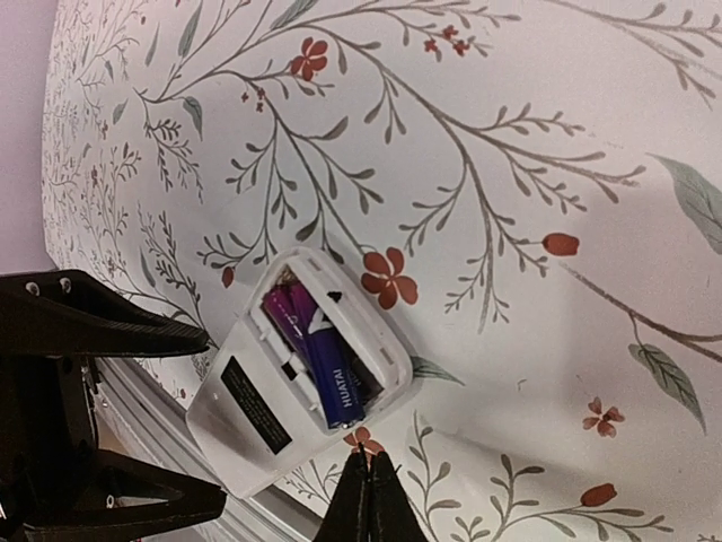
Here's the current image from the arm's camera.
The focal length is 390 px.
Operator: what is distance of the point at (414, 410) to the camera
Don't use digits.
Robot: Eleven centimetres
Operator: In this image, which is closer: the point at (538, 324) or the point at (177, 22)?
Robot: The point at (538, 324)
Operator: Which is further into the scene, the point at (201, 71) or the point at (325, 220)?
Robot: The point at (201, 71)
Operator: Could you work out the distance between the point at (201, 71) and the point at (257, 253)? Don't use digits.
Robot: Nine centimetres
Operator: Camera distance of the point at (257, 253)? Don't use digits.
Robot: Fourteen centimetres
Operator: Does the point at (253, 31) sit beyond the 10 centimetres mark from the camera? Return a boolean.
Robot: True
